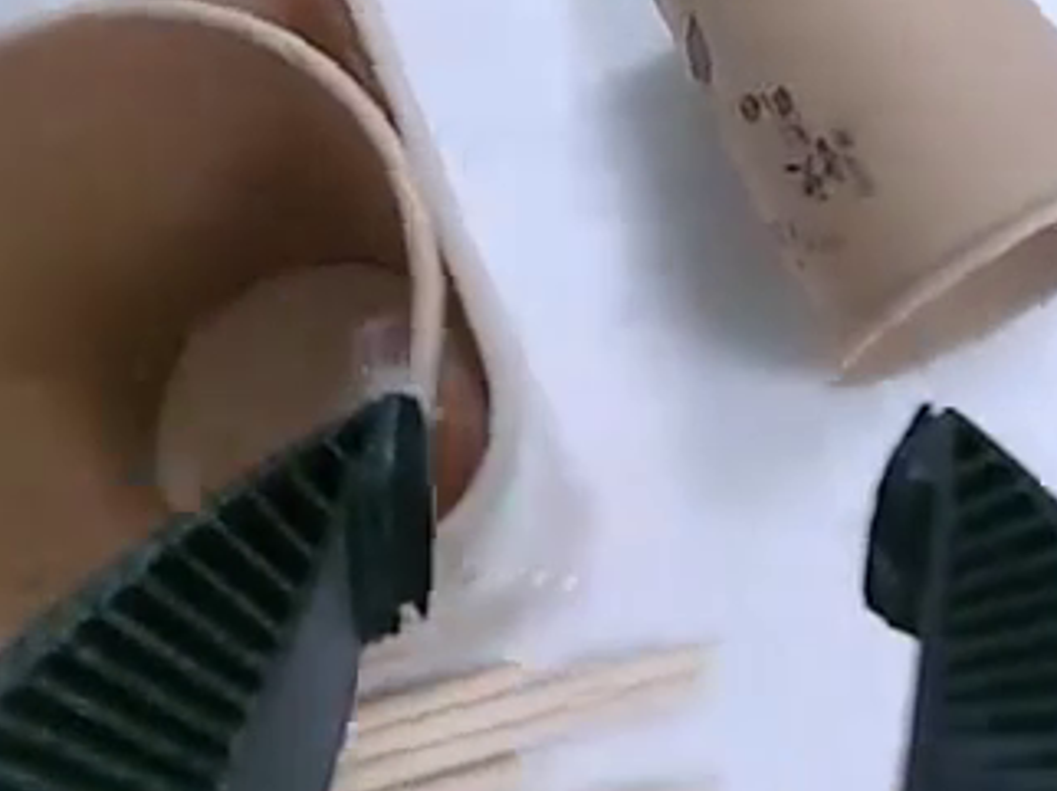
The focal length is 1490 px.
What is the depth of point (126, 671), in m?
0.098
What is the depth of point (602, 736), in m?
0.313
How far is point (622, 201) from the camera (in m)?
0.330
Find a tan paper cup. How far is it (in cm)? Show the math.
Position in the image: (940, 165)
Opposite edges: (744, 174), (1033, 5)
Size in the image = √((1033 − 744)² + (174 − 5)²) = 335 px
Real size ≈ 5.8 cm
Distance = focal length × real size ÷ size in the image = 1490 × 5.8 ÷ 335 = 25.8 cm
